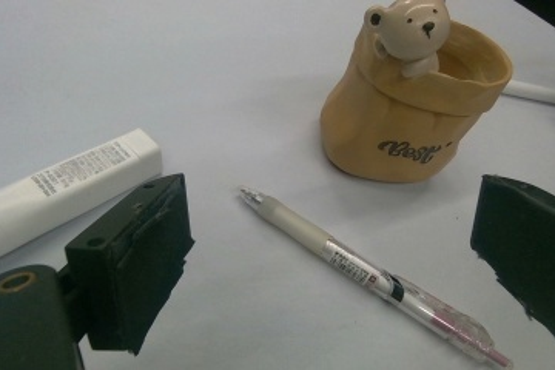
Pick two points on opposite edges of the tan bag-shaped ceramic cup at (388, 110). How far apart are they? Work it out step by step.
Actual size ≈ 10.6 cm
Endpoints: (342, 170), (458, 21)
Size in the image = √((458 − 342)² + (170 − 21)²) = 189 px
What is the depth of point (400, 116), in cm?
16.5
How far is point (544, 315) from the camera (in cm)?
7.4
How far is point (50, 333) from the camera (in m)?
0.05
